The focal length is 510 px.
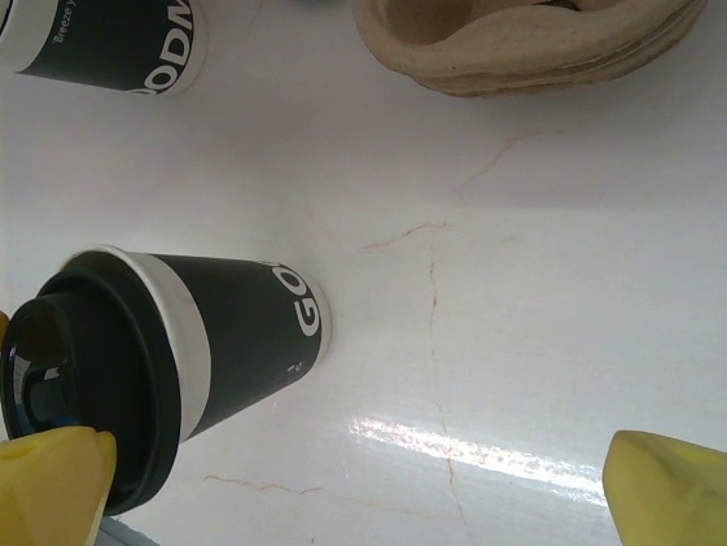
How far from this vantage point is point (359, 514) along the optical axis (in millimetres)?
261

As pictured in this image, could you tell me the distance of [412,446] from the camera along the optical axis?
243mm

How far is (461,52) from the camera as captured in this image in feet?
0.49

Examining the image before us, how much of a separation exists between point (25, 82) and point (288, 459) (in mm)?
382

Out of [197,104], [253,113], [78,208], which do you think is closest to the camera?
[253,113]

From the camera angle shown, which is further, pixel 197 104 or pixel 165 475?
pixel 197 104

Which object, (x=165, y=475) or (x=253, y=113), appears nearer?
(x=165, y=475)

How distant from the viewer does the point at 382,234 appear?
245mm

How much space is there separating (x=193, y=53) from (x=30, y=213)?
0.779 feet

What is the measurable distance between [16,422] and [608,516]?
8.88 inches

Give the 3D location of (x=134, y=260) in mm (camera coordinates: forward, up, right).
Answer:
(177, 5, -81)

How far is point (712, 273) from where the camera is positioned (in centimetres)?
17.8

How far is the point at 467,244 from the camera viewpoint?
22.4 centimetres

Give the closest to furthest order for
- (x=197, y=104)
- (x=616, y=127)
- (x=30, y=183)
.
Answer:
(x=616, y=127) → (x=197, y=104) → (x=30, y=183)

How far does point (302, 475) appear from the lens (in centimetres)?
28.0

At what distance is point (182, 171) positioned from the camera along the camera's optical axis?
31.8 cm

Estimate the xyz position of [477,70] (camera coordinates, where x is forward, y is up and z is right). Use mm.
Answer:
(151, 60, 34)

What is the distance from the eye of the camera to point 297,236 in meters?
0.27

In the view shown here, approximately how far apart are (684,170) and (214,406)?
188 mm

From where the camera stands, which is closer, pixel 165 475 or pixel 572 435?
pixel 165 475

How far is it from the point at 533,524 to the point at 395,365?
89 millimetres

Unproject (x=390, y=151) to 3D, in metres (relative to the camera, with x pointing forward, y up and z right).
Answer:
(0.240, 0.057, 0.013)

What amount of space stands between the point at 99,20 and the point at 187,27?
56 millimetres
